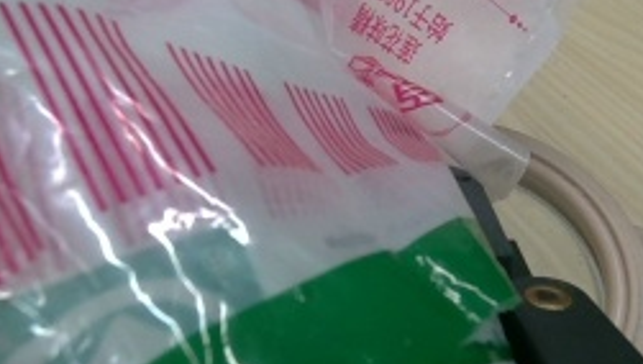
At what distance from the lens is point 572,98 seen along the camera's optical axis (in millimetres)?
269

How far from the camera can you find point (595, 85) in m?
0.275

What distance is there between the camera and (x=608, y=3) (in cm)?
31.5

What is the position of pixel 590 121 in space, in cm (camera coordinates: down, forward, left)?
(-2.9, 25.9, -13.2)

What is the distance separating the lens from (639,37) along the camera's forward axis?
0.974ft

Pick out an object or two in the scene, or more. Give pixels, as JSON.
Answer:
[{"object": "beige ring", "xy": [616, 252]}]

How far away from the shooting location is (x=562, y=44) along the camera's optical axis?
29.4 centimetres

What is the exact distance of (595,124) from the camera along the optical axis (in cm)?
25.9

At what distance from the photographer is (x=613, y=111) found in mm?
263

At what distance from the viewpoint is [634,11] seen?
31.1cm
